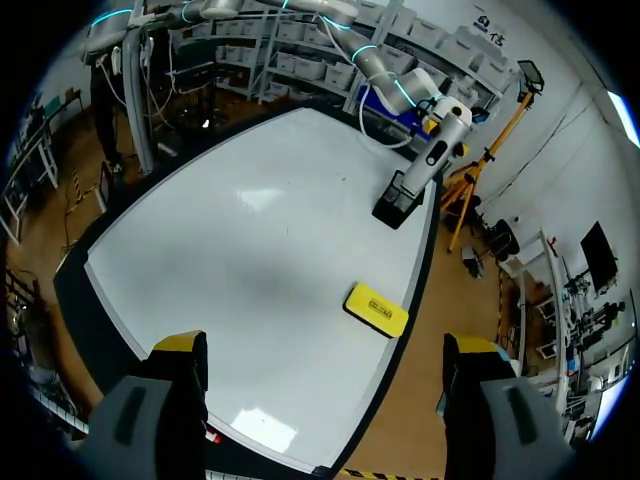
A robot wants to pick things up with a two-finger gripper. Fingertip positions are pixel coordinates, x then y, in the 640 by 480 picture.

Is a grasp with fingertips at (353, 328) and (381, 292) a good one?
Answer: Yes

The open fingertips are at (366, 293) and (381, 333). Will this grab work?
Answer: No

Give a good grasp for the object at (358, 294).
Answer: [[356, 329], [384, 295]]

